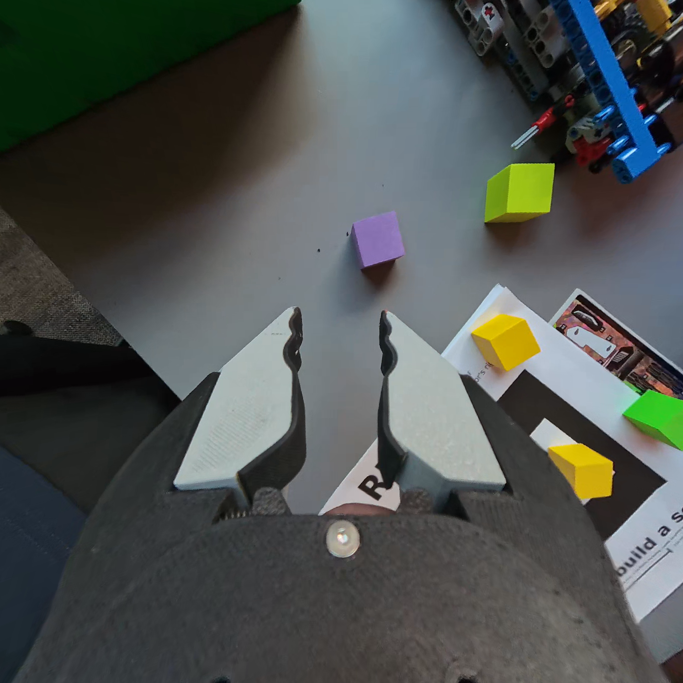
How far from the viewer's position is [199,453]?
6.8 centimetres

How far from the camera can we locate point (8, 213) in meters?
0.180

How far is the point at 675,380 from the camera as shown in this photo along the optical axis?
0.209 metres

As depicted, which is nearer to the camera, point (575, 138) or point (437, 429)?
point (437, 429)

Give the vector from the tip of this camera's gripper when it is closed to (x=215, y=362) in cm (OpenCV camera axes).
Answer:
(-8.7, 2.9, 4.7)

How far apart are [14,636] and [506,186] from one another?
13.64 inches

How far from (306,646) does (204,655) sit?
0.044 feet

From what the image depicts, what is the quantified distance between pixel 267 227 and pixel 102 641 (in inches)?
7.38

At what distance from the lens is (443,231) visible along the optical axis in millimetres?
189

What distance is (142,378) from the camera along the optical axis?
1.059 ft

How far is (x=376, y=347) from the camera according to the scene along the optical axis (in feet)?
0.660

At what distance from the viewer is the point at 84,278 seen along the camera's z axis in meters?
0.188

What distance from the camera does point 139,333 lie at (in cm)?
19.5

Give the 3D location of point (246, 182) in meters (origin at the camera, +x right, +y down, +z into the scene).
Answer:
(-0.060, -0.101, 0.181)

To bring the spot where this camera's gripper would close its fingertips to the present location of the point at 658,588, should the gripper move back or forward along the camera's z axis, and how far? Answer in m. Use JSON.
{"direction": "forward", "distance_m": 0.086}

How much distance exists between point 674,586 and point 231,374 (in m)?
0.396

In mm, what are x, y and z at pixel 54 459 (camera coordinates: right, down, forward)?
(-191, 79, 191)

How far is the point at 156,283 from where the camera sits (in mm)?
190

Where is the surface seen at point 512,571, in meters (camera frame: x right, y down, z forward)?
(0.028, 0.037, 0.046)

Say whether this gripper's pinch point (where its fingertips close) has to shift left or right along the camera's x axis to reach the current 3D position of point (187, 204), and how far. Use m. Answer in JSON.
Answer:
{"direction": "left", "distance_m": 0.098}

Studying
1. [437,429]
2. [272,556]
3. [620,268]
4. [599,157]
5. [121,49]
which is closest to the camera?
[272,556]

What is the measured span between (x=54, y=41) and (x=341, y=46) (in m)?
0.141

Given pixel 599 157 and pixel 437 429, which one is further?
pixel 599 157

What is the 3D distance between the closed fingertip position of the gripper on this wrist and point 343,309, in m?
0.044

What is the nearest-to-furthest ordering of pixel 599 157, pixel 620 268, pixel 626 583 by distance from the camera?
1. pixel 599 157
2. pixel 620 268
3. pixel 626 583

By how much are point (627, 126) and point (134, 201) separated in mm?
272

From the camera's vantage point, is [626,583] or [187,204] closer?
[187,204]
